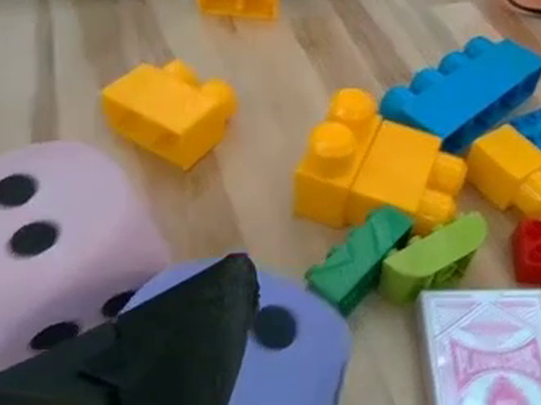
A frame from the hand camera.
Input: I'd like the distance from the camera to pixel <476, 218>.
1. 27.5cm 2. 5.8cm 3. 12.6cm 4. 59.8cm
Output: 1
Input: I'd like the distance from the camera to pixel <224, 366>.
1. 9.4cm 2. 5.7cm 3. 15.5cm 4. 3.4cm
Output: 1
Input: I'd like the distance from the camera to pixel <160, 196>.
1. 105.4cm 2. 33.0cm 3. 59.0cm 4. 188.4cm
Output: 2
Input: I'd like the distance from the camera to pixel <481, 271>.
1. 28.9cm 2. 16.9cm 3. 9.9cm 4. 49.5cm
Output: 1
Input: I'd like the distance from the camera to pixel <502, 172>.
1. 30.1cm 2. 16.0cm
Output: 1
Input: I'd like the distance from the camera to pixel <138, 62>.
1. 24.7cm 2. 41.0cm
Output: 2
